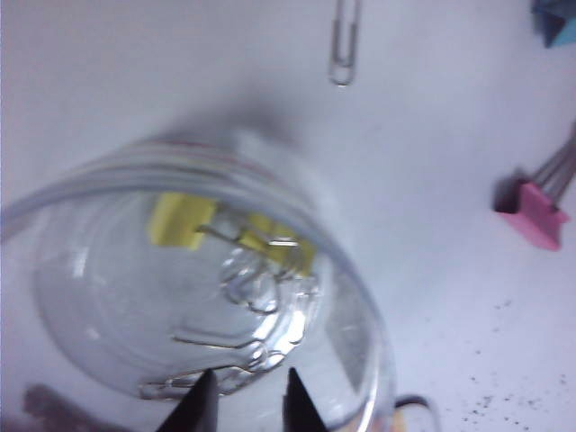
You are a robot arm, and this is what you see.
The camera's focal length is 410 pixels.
How far is the pink clip beyond where the jaws currently end, along the gripper axis (centimetres)?
6.6 cm.
What is the distance between the camera and the paperclip (centimetres)?
13.3 cm.
Compared with the jaws, is the pink clip on the left or the right?
Right.
